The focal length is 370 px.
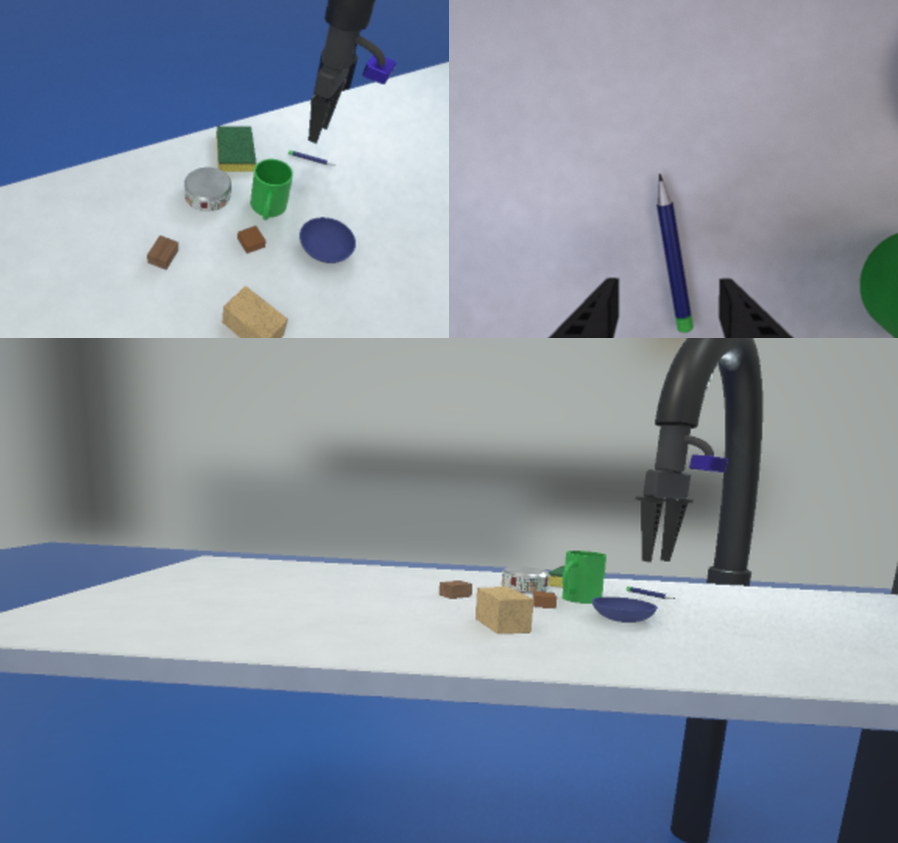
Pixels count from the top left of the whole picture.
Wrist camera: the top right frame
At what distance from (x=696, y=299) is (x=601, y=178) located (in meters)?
0.095

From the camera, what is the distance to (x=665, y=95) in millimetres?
218

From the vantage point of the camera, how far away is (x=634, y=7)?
0.212 metres

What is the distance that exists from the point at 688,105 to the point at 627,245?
0.092m

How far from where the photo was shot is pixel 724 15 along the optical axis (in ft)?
0.703

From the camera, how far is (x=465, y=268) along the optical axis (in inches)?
8.84

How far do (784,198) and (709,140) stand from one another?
5.7 cm

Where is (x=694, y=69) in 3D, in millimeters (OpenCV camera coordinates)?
(12, -58, 217)

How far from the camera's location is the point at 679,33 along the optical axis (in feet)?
0.704

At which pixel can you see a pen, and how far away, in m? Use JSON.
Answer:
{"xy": [673, 259], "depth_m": 0.218}

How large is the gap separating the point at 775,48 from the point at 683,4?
0.059 meters

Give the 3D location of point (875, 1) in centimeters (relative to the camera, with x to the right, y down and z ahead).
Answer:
(11.7, -9.7, 21.7)

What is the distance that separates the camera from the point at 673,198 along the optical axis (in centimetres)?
22.4

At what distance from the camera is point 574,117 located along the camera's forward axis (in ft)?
0.713

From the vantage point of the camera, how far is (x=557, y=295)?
0.748ft
